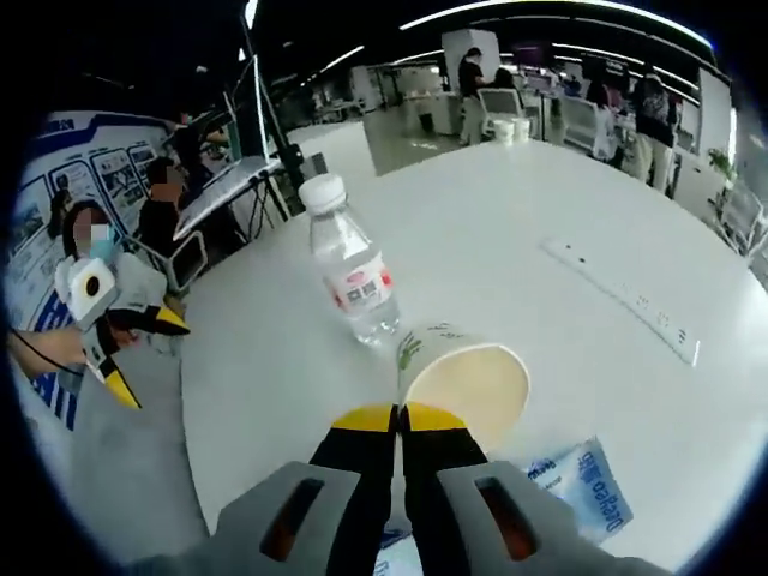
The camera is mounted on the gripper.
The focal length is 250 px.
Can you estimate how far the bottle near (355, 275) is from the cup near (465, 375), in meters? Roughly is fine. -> ~0.12 m
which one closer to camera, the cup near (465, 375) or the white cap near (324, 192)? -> The cup is closer to the camera.
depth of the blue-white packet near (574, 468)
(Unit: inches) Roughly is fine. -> It's 5 in away.
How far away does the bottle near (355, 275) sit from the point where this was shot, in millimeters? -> 190 mm.
